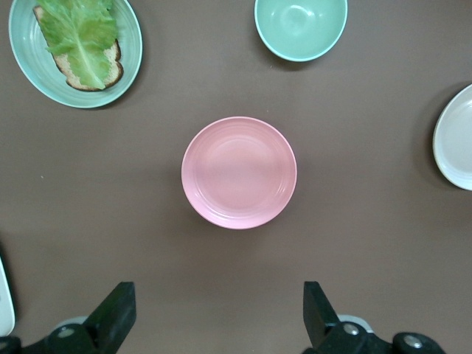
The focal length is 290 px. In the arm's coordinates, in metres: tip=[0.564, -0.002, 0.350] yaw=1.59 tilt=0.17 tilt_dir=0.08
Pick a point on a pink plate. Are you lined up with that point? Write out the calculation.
Pink plate: pixel (240, 165)
Spot straight below the gripper: (230, 163)
Gap right in the image ≈ 0.018 m
Gap up in the image ≈ -0.004 m
Image right, in the arm's axes = (cos(yaw), sin(yaw)) = (cos(1.59), sin(1.59)) = (-0.019, 1.000)
Image up, in the arm's axes = (-sin(yaw), cos(yaw)) = (-1.000, -0.019)
Move = gap right × image right + gap up × image up = 0.018 × (-0.019, 1.000) + (-0.004) × (-1.000, -0.019) = (0.004, 0.018) m
Goal = tip + move = (0.564, -0.002) + (0.004, 0.018) = (0.568, 0.016) m
Length of the move = √(0.004² + 0.018²) = 0.018 m
Lined up (within 0.02 m)? 0.018 < 0.02, so yes
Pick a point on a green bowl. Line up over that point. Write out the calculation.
Green bowl: pixel (299, 29)
Spot straight below the gripper: (230, 163)
Gap right in the image ≈ 0.115 m
Gap up in the image ≈ 0.215 m
Image right, in the arm's axes = (cos(yaw), sin(yaw)) = (cos(1.59), sin(1.59)) = (-0.019, 1.000)
Image up, in the arm's axes = (-sin(yaw), cos(yaw)) = (-1.000, -0.019)
Move = gap right × image right + gap up × image up = 0.115 × (-0.019, 1.000) + 0.215 × (-1.000, -0.019) = (-0.217, 0.111) m
Goal = tip + move = (0.564, -0.002) + (-0.217, 0.111) = (0.347, 0.109) m
Length of the move = √((-0.217)² + 0.111²) = 0.244 m
Lined up before the move (within 0.02 m)? 0.244 ≥ 0.02, so no
